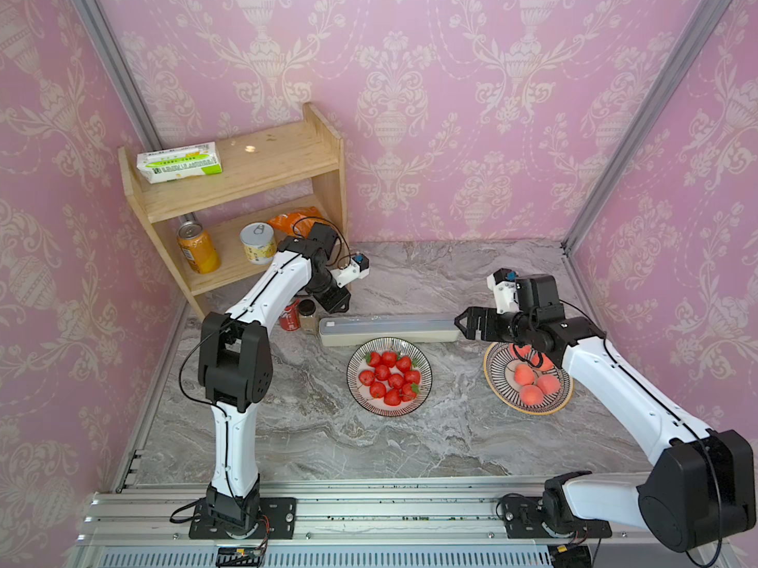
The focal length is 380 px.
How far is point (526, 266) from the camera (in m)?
1.18
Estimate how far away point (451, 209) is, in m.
1.16
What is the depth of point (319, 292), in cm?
81.2
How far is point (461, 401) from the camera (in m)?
0.91
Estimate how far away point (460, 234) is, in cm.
124.5
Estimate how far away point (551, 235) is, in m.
1.25
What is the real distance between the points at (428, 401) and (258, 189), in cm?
60.7
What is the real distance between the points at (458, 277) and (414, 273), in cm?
13.3
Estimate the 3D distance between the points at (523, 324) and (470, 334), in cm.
10.8
